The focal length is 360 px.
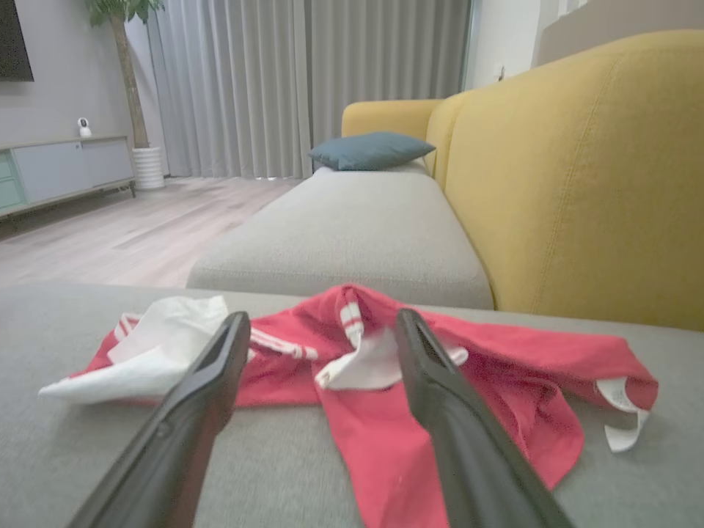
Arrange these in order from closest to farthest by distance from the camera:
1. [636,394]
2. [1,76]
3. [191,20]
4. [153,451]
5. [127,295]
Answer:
[153,451] → [636,394] → [127,295] → [1,76] → [191,20]

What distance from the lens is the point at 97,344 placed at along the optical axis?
1.072ft

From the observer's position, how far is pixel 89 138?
7.977ft

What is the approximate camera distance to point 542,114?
21.94 inches

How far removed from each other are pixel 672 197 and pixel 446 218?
1.621 feet

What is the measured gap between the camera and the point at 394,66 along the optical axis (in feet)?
11.235

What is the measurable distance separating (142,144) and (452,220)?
10.877 ft

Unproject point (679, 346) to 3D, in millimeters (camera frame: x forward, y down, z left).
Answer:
(374, 82, -326)

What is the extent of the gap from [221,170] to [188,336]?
4.041 m

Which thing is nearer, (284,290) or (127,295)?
(127,295)

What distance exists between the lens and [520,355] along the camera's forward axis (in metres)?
0.249

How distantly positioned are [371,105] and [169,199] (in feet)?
5.737

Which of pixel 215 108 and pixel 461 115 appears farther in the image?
pixel 215 108

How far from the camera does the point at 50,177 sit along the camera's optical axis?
213.5 cm

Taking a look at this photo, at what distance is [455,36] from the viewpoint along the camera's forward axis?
3.294 m

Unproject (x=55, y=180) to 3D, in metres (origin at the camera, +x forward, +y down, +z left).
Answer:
(2.166, -0.548, 1.902)

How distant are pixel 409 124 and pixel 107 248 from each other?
211.0 centimetres

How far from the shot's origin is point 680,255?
1.563ft

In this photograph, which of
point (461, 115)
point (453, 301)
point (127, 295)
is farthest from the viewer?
point (461, 115)

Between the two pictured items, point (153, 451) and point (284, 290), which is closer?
point (153, 451)

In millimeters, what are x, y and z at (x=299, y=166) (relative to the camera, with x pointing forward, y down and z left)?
(3808, -1004, 553)

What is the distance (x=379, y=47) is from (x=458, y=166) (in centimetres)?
268.8

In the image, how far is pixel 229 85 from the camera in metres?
3.605
